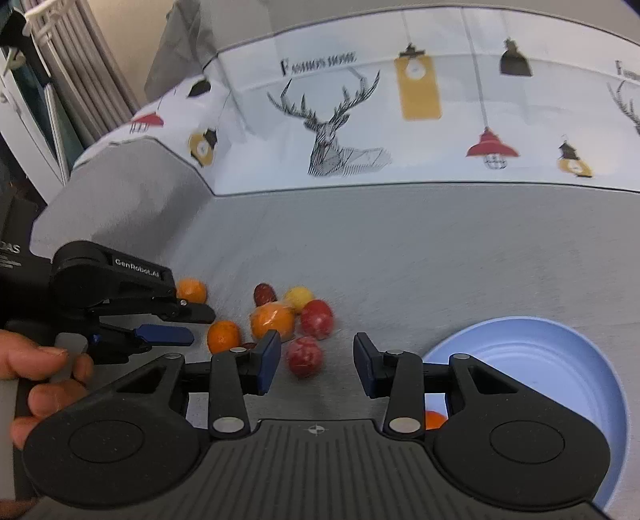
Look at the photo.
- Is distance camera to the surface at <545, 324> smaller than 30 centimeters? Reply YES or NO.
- YES.
